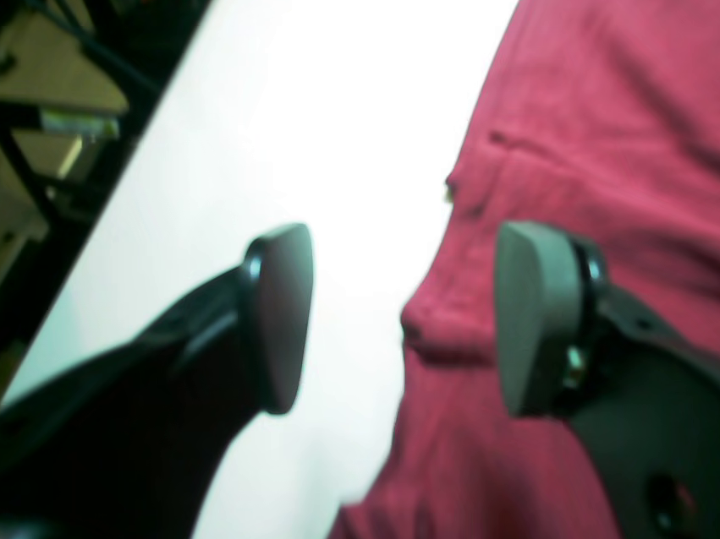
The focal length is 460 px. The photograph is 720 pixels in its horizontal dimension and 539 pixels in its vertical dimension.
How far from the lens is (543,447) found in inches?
6.52

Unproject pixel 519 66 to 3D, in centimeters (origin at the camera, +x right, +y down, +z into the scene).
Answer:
(8.3, -10.6, 23.4)

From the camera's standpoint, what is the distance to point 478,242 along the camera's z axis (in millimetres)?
207

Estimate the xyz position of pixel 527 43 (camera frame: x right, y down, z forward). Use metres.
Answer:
(0.089, -0.120, 0.237)

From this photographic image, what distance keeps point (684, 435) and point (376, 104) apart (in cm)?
24.4

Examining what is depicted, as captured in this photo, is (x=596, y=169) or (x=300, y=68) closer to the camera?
(x=596, y=169)

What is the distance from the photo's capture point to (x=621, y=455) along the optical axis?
7.5cm

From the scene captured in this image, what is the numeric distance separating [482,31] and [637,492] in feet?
0.830

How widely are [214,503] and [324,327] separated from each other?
0.311 feet

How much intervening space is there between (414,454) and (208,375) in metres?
0.129

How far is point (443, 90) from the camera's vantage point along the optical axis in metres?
0.252

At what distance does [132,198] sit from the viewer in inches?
13.14

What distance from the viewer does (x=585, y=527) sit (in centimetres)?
15.1

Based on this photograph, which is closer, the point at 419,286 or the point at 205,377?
the point at 205,377

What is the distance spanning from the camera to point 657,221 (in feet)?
0.575

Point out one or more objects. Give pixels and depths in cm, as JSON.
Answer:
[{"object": "cloth", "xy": [704, 140], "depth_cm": 17.8}]

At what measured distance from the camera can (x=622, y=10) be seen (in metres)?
0.218

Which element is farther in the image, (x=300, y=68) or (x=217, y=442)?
(x=300, y=68)
